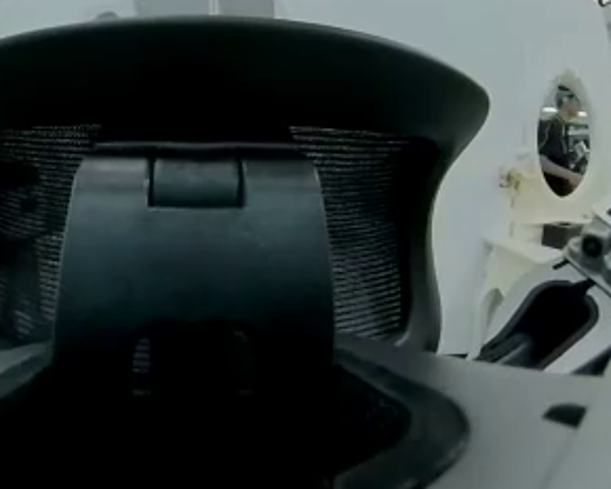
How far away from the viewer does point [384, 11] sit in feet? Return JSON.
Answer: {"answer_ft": 4.4}
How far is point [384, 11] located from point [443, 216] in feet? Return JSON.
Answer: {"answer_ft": 3.3}
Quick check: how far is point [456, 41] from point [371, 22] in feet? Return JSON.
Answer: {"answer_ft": 1.4}
